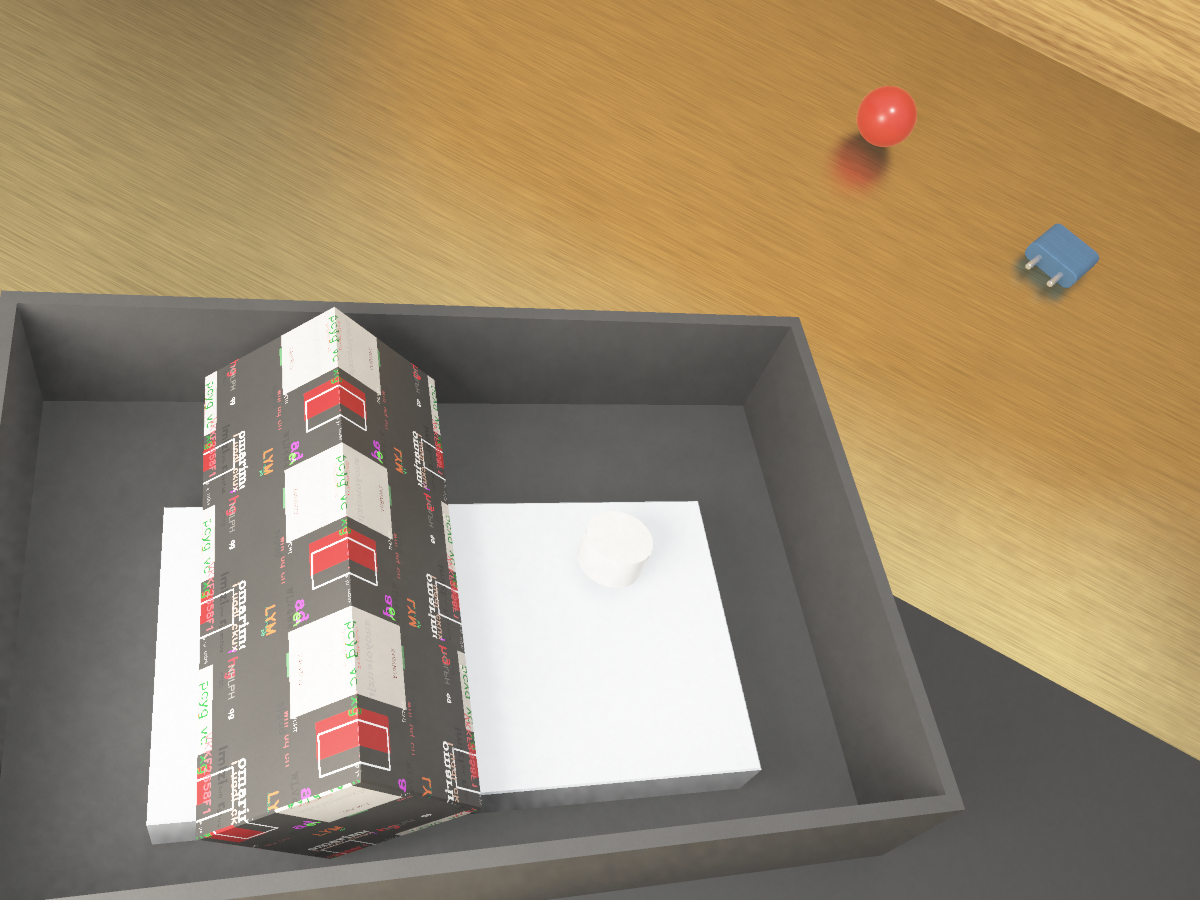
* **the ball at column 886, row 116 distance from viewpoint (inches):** 30.8
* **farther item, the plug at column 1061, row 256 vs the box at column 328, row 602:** plug
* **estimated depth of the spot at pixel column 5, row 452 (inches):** 17.6
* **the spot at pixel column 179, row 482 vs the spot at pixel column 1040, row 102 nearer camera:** spot at pixel column 179, row 482
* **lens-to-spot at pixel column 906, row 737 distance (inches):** 18.9
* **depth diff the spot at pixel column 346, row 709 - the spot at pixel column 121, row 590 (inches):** -4.2
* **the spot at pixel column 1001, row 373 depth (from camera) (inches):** 28.1
